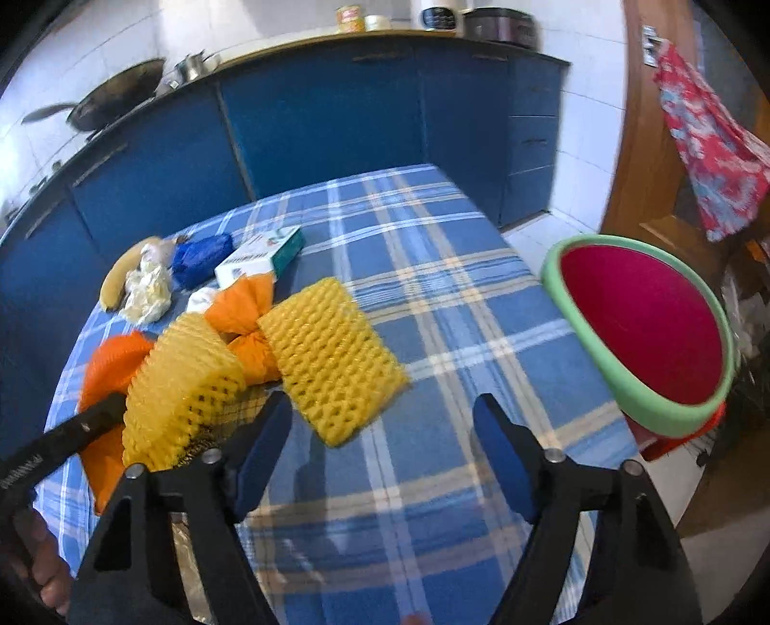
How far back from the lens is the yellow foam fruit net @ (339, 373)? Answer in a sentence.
From where the picture was taken, the yellow foam fruit net @ (339, 373) is about 151 millimeters away.
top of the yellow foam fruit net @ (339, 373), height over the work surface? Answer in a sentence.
Measured up from the work surface, the highest point of the yellow foam fruit net @ (339, 373) is at 37 millimeters.
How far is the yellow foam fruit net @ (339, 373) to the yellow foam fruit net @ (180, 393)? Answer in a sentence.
Taking depth into account, the yellow foam fruit net @ (339, 373) and the yellow foam fruit net @ (180, 393) are 81 millimeters apart.
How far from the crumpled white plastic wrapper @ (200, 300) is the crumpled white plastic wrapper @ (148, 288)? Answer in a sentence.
In the real scene, the crumpled white plastic wrapper @ (148, 288) and the crumpled white plastic wrapper @ (200, 300) are separated by 111 millimeters, point to point.
